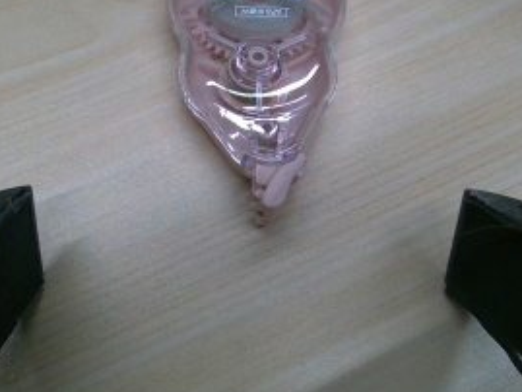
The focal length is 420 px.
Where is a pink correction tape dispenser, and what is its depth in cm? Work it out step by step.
Location: (255, 0)
Edge pixels: (181, 87), (334, 87)
Apparent size = 334 - 181 = 153 px
Actual size ≈ 4.1 cm
Distance = focal length * actual size / apparent size = 420 * 4.1 / 153 = 11.3 cm
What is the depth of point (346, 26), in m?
0.13
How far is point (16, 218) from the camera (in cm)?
7.7
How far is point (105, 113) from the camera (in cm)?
11.8
